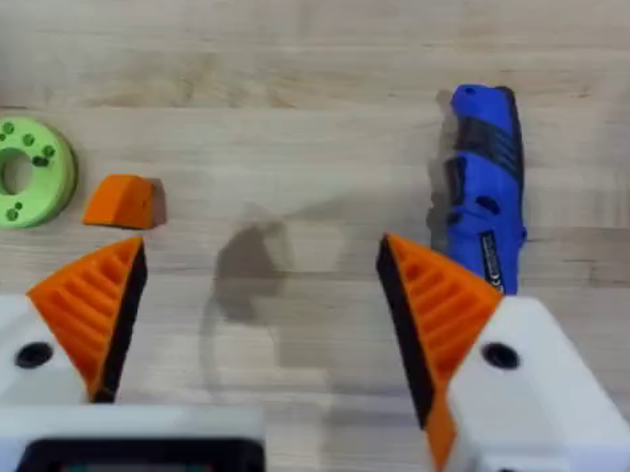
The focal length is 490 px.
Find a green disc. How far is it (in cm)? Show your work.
Position in the image: (14, 136)
Endpoints: (17, 118), (17, 227)
Apparent size = 227 − 118 = 109 px
Physical size ≈ 8.6 cm
Distance from the camera = focal length × physical size / apparent size = 490 × 8.6 / 109 = 38.7 cm
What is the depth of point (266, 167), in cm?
39.2
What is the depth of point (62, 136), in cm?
40.3
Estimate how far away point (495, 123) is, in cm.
34.7
